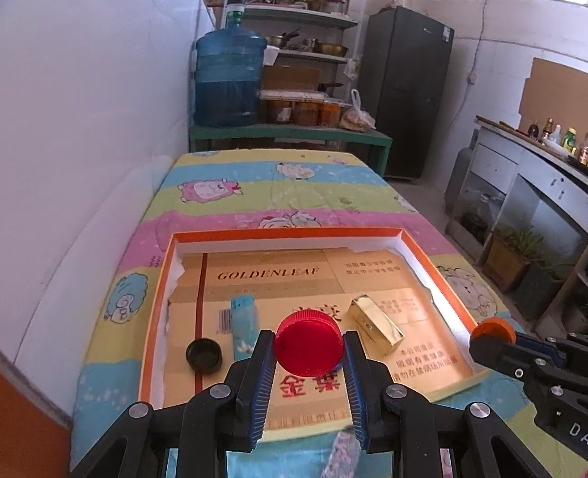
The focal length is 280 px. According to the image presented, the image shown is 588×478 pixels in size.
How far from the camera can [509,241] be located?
1.066 metres

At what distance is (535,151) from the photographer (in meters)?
0.825

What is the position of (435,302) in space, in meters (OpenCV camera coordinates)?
(0.164, 0.071, 0.284)

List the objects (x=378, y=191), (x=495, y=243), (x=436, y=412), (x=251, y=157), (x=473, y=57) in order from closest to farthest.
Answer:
(x=436, y=412) < (x=378, y=191) < (x=251, y=157) < (x=495, y=243) < (x=473, y=57)

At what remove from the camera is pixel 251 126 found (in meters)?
0.962

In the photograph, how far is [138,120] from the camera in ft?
1.255

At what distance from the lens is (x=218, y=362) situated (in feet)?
0.649

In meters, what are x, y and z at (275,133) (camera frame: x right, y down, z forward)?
(-0.072, -0.396, 0.983)

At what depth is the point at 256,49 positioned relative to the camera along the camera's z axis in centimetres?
83.4

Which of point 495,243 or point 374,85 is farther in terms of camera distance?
point 374,85

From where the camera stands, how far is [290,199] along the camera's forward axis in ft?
1.558

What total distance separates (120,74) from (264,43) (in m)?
0.766

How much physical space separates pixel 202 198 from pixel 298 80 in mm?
838

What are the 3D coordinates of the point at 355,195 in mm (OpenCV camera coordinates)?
(119, -85, 523)

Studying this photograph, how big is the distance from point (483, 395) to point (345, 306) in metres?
0.171

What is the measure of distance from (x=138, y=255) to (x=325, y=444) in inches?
11.79

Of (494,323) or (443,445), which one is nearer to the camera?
(443,445)

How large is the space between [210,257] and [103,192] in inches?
6.34

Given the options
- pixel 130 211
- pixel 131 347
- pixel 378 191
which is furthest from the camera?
pixel 378 191

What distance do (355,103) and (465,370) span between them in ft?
3.539

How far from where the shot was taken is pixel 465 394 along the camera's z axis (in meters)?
0.186

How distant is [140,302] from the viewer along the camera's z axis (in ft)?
0.822

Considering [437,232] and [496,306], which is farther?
[437,232]
